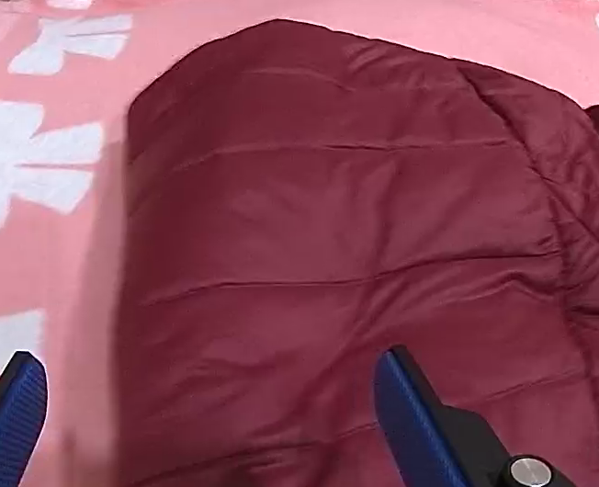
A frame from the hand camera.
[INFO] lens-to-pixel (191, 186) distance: 22.4 cm
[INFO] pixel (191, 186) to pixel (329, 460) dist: 11.9 cm
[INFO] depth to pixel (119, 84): 38.2 cm
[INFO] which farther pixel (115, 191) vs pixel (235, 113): pixel (115, 191)
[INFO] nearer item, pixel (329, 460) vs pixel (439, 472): pixel (439, 472)
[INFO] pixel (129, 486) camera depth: 16.6 cm
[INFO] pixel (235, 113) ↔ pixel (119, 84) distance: 17.9 cm
